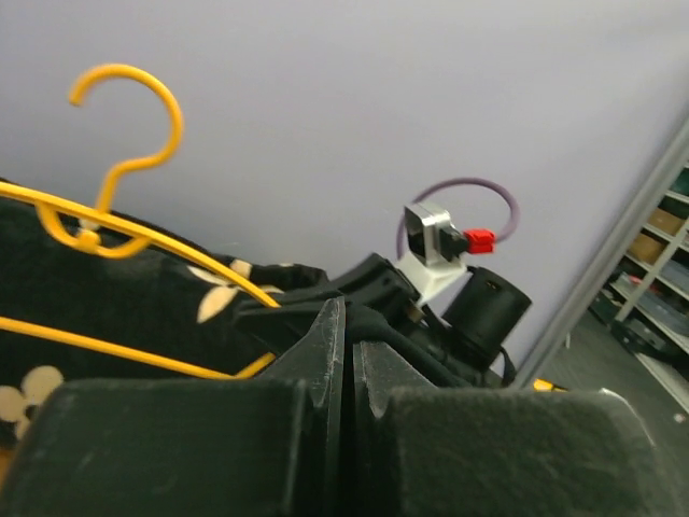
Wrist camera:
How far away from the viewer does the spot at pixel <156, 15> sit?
59.5 cm
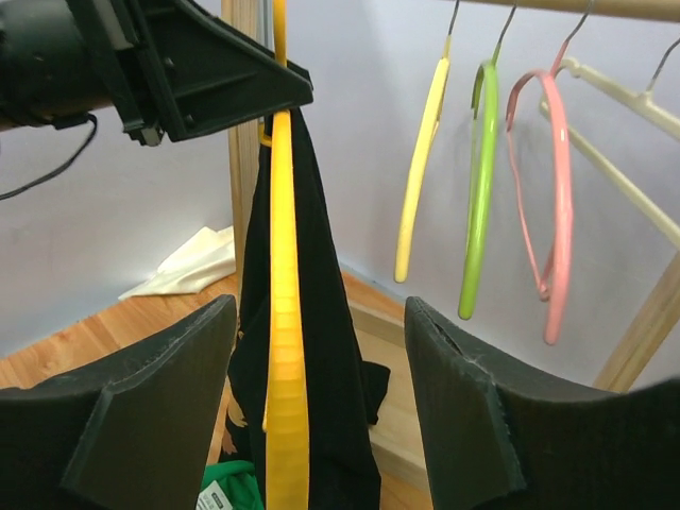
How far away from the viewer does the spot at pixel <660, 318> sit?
39.6 cm
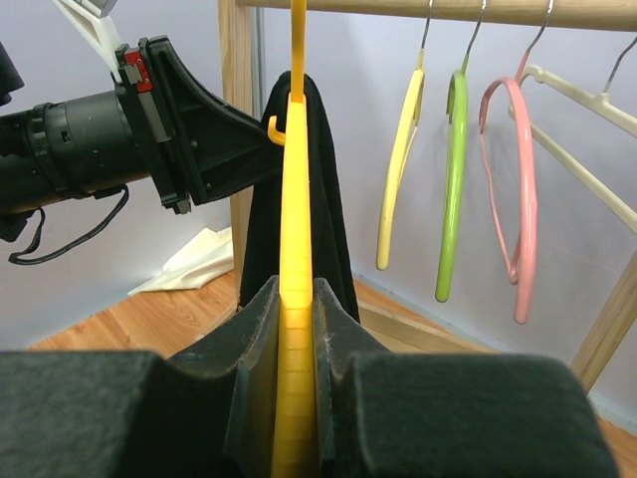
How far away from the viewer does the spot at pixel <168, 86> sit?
21.9 cm
